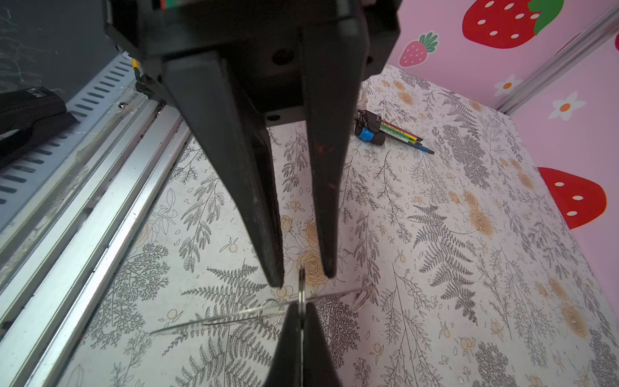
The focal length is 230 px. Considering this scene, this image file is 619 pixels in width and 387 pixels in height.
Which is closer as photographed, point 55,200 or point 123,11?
point 123,11

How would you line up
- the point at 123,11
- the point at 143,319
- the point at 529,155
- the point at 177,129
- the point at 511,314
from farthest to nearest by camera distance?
the point at 529,155
the point at 511,314
the point at 177,129
the point at 143,319
the point at 123,11

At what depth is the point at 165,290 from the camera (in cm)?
20.3

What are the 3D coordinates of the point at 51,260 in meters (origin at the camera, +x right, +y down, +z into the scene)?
(-0.224, 0.054, 0.188)

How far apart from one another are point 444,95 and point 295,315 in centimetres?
65.7

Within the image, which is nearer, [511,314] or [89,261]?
[89,261]

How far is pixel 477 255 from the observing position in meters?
0.350

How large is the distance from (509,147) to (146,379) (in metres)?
0.750

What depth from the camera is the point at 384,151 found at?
0.396 meters

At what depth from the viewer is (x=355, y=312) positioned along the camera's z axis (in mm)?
250

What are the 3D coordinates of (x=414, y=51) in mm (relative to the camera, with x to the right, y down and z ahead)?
(273, -349, 592)

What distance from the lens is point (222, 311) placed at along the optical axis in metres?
0.210

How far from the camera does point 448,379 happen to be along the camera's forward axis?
0.820 ft

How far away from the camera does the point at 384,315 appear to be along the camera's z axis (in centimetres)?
26.0

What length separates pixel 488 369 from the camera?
270mm

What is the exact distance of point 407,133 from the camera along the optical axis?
0.410 m

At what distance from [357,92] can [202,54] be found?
47 millimetres

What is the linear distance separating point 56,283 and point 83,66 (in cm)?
25.9

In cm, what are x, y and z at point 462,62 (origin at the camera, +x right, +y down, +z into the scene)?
(40.3, -32.5, 60.1)

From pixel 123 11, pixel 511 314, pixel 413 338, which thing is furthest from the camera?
pixel 511 314

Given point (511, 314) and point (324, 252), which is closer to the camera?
point (324, 252)

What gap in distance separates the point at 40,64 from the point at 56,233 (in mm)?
217

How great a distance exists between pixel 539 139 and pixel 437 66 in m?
0.305
